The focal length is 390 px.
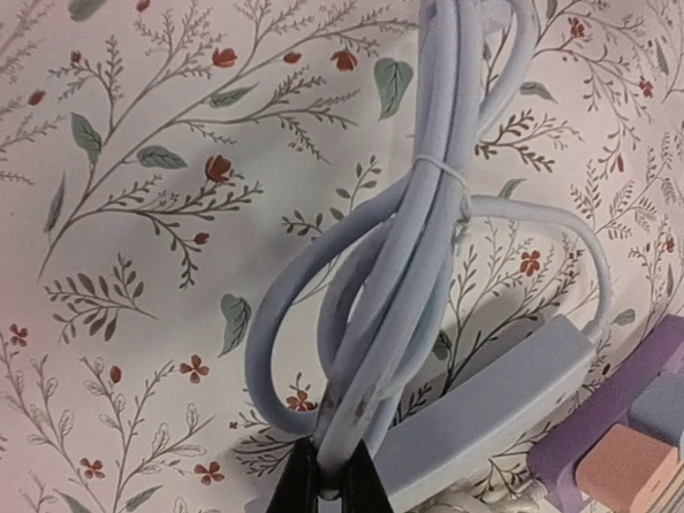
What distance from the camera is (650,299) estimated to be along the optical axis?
21.4cm

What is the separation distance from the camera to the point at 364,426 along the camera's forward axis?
82 mm

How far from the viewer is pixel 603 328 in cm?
20.5

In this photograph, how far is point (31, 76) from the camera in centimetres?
13.9

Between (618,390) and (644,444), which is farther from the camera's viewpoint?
(618,390)

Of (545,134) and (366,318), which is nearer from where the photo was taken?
(366,318)

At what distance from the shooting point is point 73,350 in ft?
0.487

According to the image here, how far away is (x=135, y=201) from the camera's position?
0.503 ft

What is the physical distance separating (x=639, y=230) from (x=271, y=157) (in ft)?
0.767

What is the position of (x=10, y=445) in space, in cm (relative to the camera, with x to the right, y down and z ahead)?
(-17.5, 10.2, 14.0)

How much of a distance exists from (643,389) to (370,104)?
0.224m

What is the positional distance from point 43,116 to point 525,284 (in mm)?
256

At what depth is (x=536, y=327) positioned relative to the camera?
0.633 feet

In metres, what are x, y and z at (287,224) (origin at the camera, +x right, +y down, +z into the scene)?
(-0.023, -0.014, 0.166)

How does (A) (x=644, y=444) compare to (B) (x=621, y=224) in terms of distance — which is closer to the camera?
(A) (x=644, y=444)

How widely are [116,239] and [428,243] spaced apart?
13.5 cm

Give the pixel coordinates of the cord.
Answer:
(412, 249)

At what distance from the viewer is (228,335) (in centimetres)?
16.3
